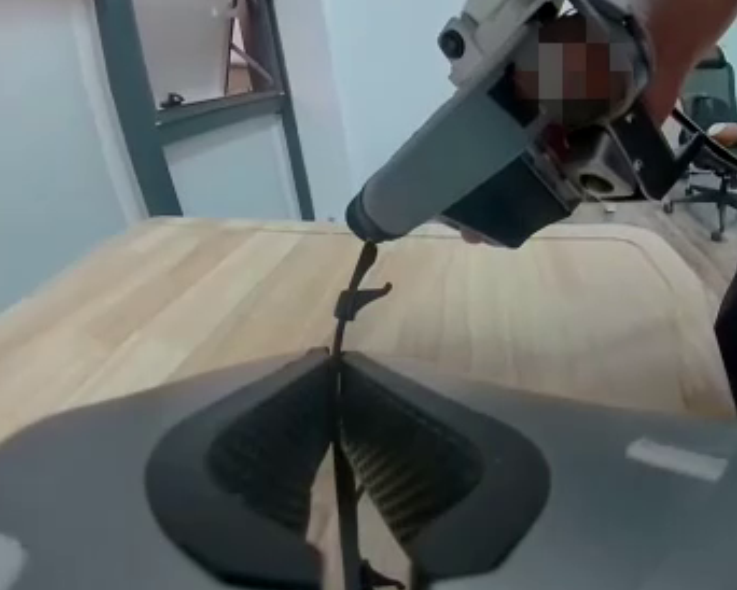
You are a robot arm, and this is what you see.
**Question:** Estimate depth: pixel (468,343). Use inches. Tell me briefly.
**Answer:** Maybe 9.5 in.

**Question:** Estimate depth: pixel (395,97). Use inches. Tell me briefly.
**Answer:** Maybe 83.3 in.

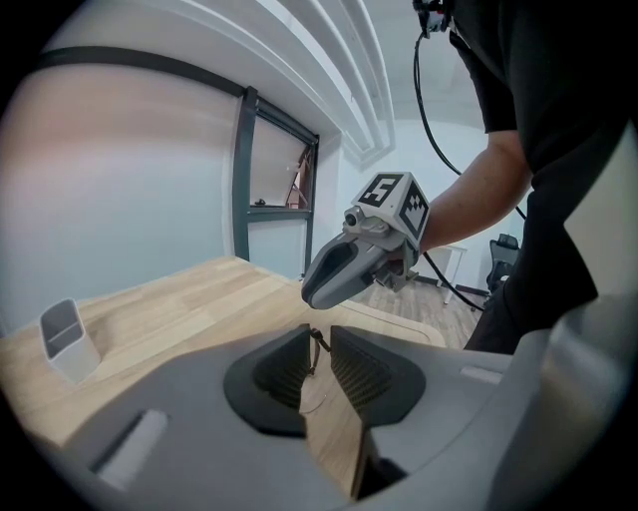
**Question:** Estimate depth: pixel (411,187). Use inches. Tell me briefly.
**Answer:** Maybe 5.7 in.

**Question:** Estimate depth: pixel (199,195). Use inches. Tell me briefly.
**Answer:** Maybe 28.2 in.

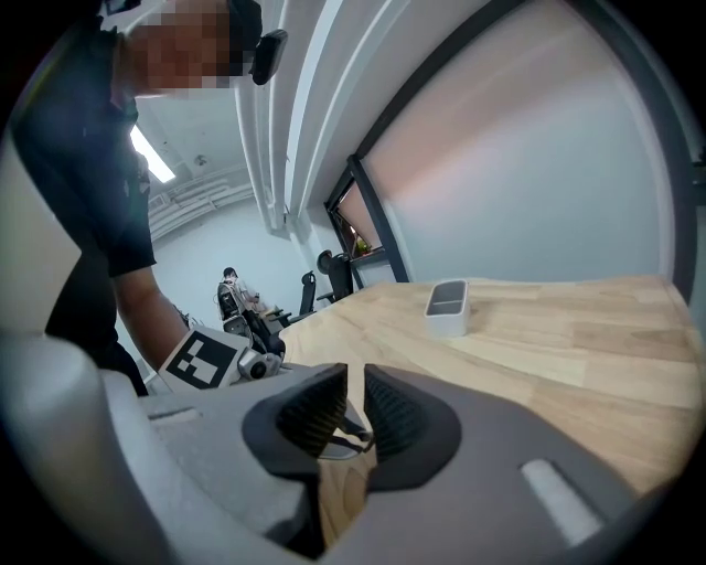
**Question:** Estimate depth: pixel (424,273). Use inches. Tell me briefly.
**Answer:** Maybe 50.4 in.

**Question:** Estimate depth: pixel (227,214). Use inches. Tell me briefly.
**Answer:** Maybe 95.8 in.

